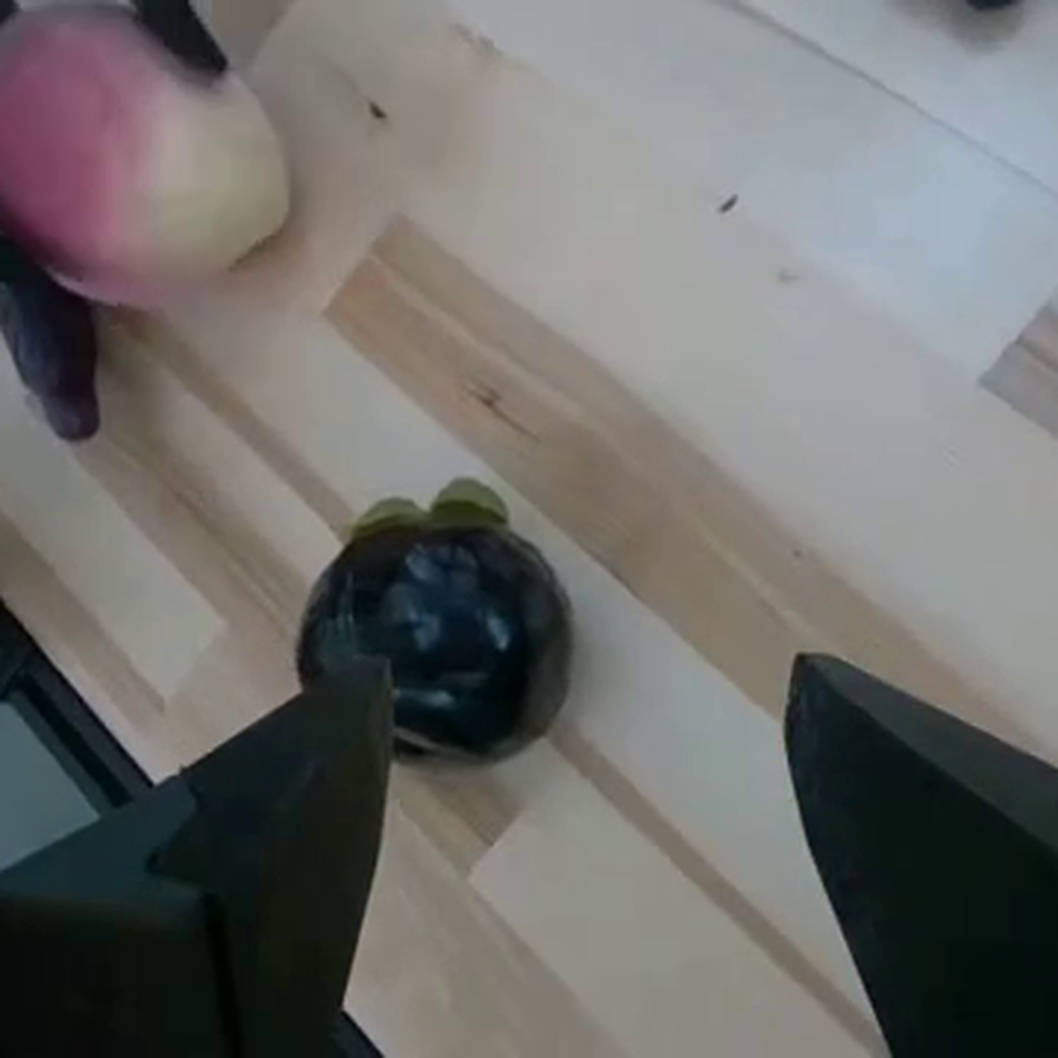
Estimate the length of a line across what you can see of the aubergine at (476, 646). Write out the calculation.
Real span ≈ 6.2 cm
Opposite edges: (344, 546), (559, 709)
Apparent span = √((559 − 344)² + (709 − 546)²) = 270 px
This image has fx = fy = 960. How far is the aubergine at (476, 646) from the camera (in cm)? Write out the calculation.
Depth = focal length × real span / apparent span = 960 × 6.2 / 270 = 22.0 cm
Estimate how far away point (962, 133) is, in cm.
22.4
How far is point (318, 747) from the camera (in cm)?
8.0
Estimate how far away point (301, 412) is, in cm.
28.2
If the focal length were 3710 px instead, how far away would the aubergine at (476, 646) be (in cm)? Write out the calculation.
Depth = focal length × real span / apparent span = 3710 × 6.2 / 270 = 85.2 cm
